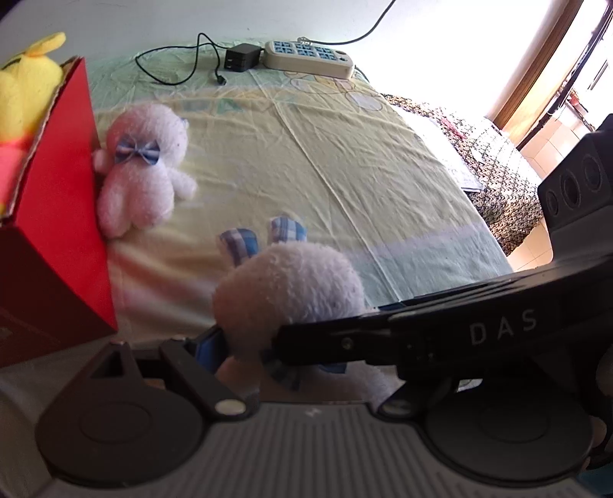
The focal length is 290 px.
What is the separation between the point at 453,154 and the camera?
2.130ft

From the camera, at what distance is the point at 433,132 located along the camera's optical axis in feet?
2.253

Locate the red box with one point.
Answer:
(57, 210)

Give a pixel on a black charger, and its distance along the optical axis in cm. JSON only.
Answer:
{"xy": [242, 56], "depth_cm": 37.4}

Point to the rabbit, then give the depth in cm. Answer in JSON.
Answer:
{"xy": [287, 290], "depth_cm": 11.9}

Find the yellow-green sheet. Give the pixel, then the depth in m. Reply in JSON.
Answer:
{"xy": [306, 171], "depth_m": 0.296}

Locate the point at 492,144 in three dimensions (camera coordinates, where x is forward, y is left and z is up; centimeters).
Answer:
(84.3, -64.5, 40.0)

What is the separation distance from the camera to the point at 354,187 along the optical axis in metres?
0.301

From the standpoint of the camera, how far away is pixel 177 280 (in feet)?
0.644

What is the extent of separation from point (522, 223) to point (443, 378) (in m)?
1.087

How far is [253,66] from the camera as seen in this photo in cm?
41.8

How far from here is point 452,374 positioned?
0.067m

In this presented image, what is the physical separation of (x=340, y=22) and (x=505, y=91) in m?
0.865

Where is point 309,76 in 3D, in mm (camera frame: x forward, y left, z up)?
(437, 11, 317)

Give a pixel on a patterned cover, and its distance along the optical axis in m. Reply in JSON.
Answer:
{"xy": [499, 171], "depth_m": 0.734}

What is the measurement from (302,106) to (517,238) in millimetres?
1046

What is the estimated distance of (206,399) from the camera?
0.198 feet

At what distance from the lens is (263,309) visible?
4.61 inches

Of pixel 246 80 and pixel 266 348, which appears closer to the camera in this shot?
pixel 266 348

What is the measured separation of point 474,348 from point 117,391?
0.305ft

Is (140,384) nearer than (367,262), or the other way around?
(140,384)

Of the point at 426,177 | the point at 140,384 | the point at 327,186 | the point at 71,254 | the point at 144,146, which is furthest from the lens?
the point at 426,177

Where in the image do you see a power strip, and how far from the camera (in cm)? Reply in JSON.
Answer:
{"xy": [306, 58], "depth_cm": 41.8}
